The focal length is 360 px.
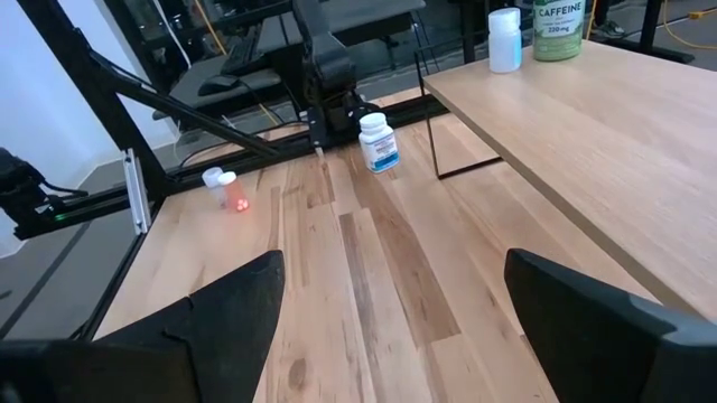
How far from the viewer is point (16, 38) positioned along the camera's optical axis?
2.721 metres

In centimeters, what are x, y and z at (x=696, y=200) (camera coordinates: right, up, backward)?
(17.7, 0.1, -19.2)

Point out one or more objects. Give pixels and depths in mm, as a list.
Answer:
- shelf (593, 133): 265 mm
- white bottle (379, 142): 543 mm
- green-labelled bottle (557, 29): 375 mm

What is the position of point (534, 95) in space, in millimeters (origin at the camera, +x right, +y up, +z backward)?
(160, 100, -339)

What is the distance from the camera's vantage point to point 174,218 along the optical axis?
60.5cm

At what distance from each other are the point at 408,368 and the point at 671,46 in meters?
3.482

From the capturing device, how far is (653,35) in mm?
2712

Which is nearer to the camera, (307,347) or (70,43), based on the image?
(307,347)

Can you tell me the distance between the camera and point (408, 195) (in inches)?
19.92

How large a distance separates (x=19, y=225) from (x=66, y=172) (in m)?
2.972

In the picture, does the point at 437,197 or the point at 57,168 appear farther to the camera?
the point at 57,168

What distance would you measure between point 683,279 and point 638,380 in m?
0.134

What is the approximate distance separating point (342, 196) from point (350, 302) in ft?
0.659

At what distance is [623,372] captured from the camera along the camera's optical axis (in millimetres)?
64

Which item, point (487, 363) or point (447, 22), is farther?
point (447, 22)

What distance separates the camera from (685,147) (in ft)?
0.754

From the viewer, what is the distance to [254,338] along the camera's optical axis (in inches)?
3.27

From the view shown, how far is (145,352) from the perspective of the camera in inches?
1.91
